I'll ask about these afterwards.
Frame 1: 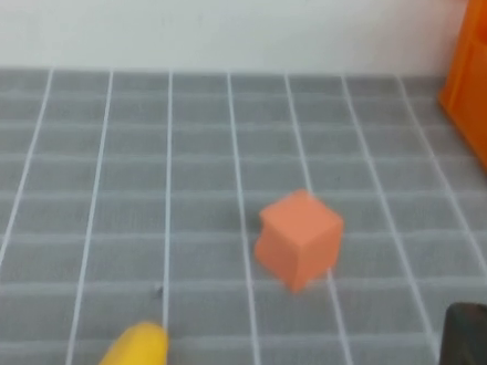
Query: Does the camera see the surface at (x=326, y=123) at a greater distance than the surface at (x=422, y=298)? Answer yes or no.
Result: Yes.
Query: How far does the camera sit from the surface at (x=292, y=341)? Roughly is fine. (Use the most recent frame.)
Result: Around 15in.
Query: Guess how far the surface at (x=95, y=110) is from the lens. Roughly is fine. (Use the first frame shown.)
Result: Around 21in.
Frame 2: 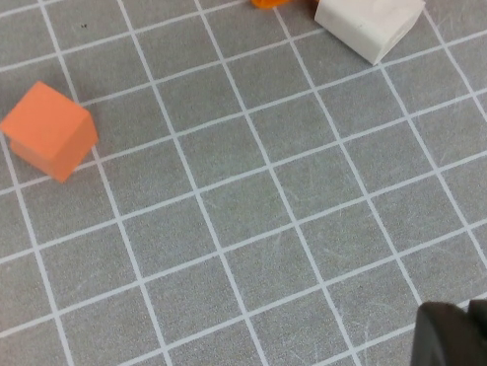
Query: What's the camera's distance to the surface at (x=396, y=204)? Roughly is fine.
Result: Around 15in.
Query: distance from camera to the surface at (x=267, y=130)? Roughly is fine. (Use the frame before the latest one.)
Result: Around 21in.
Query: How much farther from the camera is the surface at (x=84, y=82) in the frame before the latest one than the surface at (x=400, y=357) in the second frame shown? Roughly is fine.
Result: 8in.
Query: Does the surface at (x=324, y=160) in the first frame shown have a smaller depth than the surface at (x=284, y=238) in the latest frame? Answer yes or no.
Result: No.
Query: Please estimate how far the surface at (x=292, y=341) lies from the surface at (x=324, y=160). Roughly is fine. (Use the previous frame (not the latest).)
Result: Around 7in.
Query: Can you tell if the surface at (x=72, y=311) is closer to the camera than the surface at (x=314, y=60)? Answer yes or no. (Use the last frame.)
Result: Yes.
